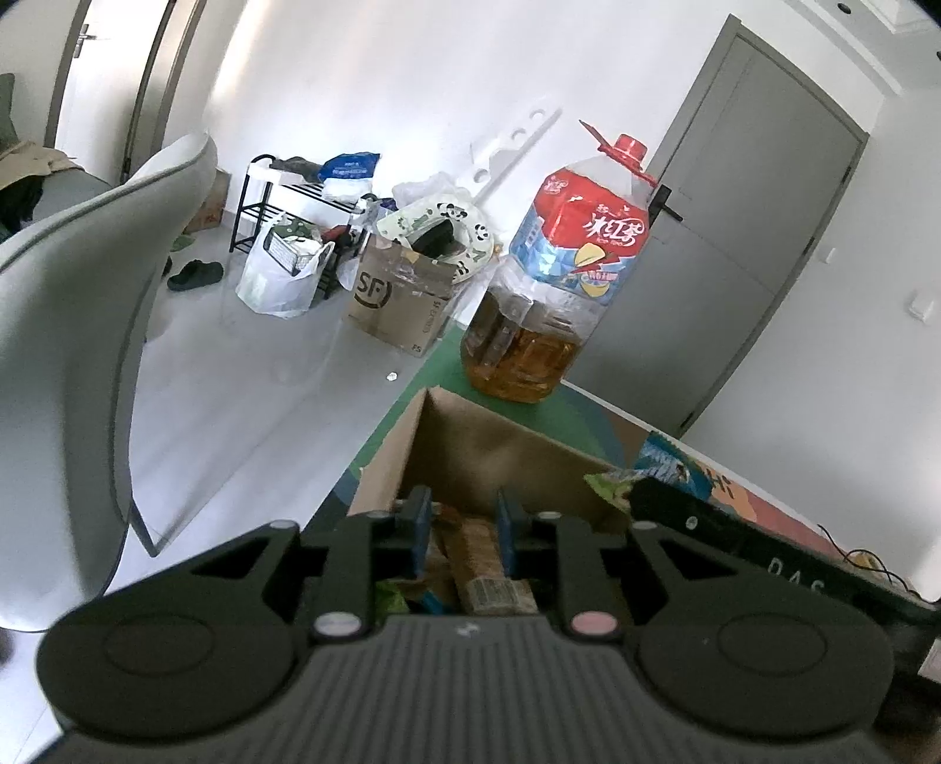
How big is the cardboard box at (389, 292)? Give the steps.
Actual size ≈ 39.9 cm
Edge pixels: (355, 279), (447, 315)
Size in the image = √((447 - 355)² + (315 - 279)²) = 99 px
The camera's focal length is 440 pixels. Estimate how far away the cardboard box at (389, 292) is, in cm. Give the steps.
Distance = focal length × actual size / size in the image = 440 × 39.9 / 99 = 177.3 cm
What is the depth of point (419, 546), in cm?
10.6
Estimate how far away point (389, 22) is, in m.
1.393
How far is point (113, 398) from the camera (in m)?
0.320
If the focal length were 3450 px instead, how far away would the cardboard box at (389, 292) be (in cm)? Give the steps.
Distance = focal length × actual size / size in the image = 3450 × 39.9 / 99 = 1390.5 cm
